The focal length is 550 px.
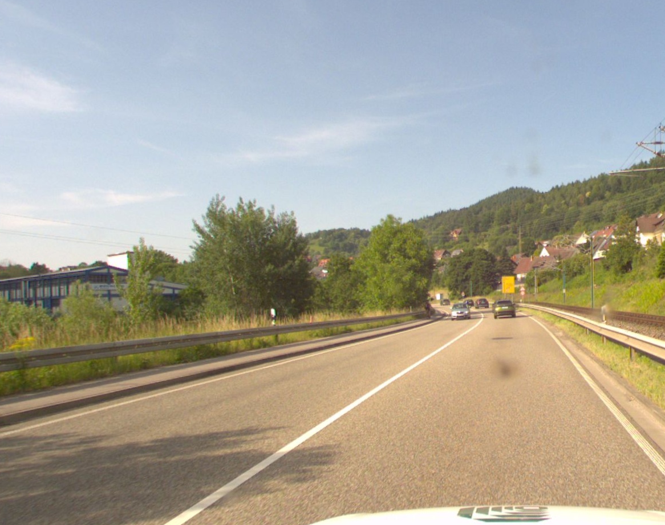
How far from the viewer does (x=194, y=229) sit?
180 ft

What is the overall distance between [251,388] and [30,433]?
3493 millimetres

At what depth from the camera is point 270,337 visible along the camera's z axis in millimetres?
20450

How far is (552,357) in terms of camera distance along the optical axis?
12.9 m

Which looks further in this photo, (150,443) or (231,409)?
(231,409)

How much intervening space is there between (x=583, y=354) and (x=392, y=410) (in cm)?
810

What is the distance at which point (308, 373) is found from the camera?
12269 millimetres

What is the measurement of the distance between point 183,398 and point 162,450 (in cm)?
344

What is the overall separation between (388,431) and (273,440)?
4.03ft

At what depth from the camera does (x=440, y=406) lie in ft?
24.8

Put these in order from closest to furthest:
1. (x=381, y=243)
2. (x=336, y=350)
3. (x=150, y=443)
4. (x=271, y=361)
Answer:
(x=150, y=443)
(x=271, y=361)
(x=336, y=350)
(x=381, y=243)

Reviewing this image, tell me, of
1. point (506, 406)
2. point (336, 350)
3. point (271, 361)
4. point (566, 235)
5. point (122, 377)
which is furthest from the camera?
point (566, 235)

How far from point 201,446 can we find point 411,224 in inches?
2322

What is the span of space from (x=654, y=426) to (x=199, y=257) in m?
53.2

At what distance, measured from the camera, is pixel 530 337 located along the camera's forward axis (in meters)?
19.8

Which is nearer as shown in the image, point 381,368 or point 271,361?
point 381,368

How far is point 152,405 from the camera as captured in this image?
30.3 ft

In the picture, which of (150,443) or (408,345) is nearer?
(150,443)

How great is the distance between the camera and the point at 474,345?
56.9 feet

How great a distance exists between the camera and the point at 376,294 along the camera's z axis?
48784 millimetres

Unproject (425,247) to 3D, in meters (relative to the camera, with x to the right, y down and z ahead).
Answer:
(10.64, -1.78, 62.40)

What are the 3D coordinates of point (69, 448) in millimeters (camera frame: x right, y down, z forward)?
(-2583, 1933, 6683)

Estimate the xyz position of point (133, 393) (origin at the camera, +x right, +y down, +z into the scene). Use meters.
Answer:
(-3.19, 2.23, 10.72)
